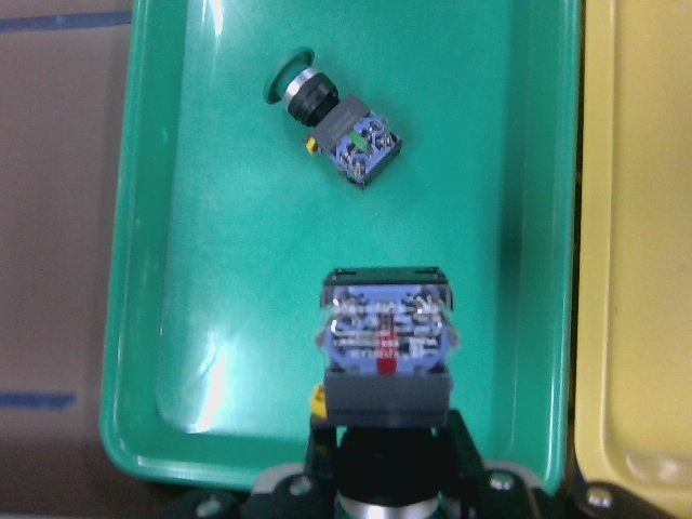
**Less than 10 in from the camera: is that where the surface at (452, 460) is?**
yes

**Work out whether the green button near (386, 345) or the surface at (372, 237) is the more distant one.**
surface at (372, 237)

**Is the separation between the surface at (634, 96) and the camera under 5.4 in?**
no

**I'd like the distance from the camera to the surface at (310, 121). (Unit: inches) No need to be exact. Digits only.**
11

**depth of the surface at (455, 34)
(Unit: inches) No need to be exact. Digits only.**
12

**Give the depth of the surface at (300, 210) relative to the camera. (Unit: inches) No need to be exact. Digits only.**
12

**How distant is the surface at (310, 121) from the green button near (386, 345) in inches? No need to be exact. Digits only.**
7

